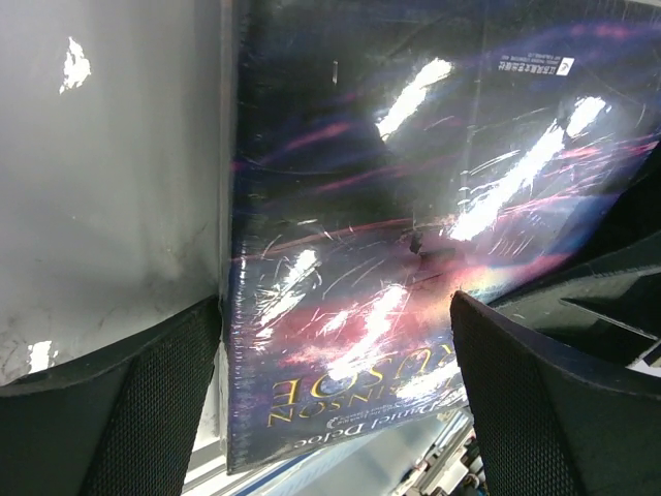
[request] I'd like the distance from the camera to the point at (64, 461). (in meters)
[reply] About 0.065 m
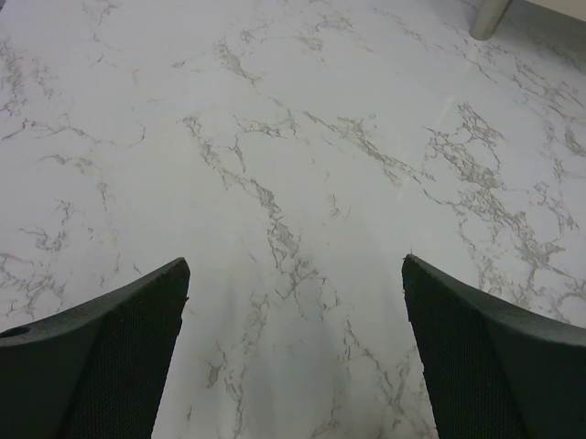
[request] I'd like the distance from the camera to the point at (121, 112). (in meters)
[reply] About 0.294 m
